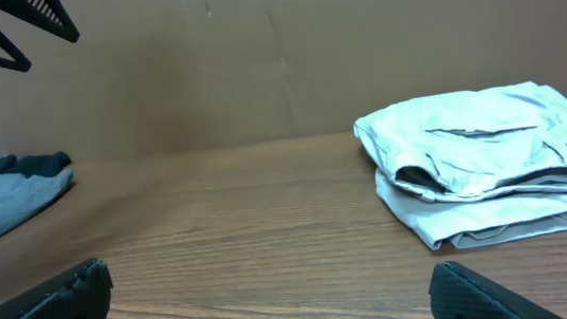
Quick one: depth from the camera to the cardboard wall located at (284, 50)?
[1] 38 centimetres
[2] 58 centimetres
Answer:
[2]
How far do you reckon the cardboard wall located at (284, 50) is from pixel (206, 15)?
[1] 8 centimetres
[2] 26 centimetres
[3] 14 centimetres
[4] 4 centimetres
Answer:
[3]
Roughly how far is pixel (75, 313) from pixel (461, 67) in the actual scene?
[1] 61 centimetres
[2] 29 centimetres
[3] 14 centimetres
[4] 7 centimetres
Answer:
[1]
